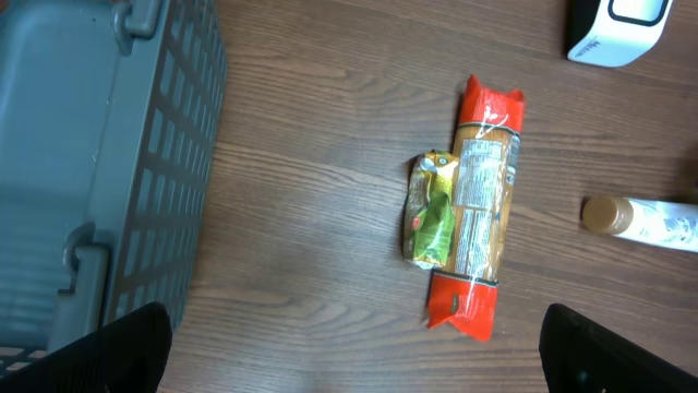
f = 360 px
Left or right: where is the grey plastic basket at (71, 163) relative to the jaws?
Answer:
Left.
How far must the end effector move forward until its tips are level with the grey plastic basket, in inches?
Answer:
11.9 inches.
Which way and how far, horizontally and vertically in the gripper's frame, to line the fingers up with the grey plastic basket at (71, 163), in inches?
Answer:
Left by 12.5 inches / down by 2.7 inches.
